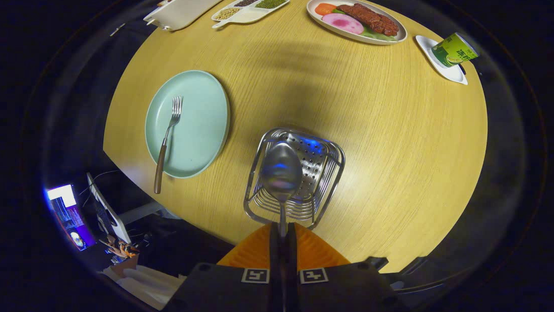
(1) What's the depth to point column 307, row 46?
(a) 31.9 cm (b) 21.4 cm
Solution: (b)
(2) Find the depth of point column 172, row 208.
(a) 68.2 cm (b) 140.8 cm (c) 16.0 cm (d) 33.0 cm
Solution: (d)
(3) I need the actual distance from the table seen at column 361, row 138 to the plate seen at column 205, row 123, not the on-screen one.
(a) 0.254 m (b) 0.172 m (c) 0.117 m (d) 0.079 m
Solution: (a)
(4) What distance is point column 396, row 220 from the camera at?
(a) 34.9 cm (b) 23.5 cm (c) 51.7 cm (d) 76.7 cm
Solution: (b)
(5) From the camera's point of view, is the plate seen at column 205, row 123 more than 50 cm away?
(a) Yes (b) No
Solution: (b)
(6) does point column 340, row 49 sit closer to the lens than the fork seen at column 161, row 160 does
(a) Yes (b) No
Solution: (a)
